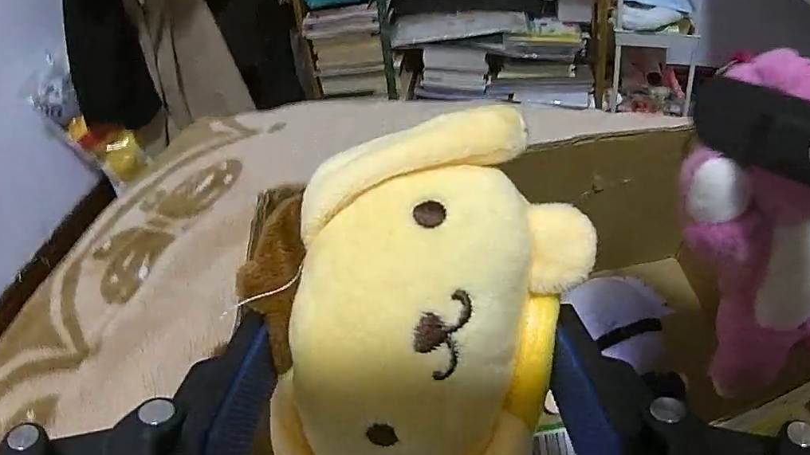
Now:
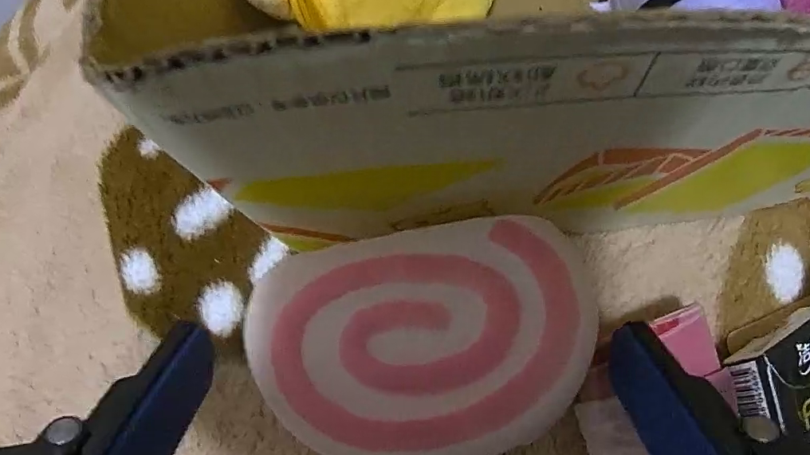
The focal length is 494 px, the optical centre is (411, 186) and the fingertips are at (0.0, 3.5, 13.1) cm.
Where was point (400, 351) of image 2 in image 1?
out of view
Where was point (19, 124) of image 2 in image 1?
[78, 403]
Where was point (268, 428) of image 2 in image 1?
out of view
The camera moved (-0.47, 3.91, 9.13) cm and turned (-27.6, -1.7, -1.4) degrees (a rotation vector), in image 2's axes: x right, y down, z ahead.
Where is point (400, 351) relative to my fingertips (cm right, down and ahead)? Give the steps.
Match in image 1: out of view, so can't triangulate
Depth ≈ 9.5 cm
Right of the camera = (x − centre x) × depth / focal length = (400 − 411) × 9.5 / 494 = -0.2 cm
Down from the camera = (y − centre y) × depth / focal length = (351 − 186) × 9.5 / 494 = 3.2 cm
Offset = (right, down, depth) − fingertips = (-0.2, 3.2, 9.5) − (0.0, 3.5, 13.1) = (-0.2, -0.3, -3.6) cm
Would the fingertips close on that exact spot? maybe
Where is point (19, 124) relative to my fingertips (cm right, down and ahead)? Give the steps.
Match in image 1: (78, 403)
Lens distortion: too large to triangulate
Depth ≈ 20.1 cm
Right of the camera ≈ -21.0 cm
Down from the camera ≈ -3.3 cm
Offset = (right, down, depth) − fingertips = (-21.0, -3.3, 20.1) − (0.0, 3.5, 13.1) = (-21.0, -6.8, 7.0) cm
Would the fingertips close on that exact spot? no
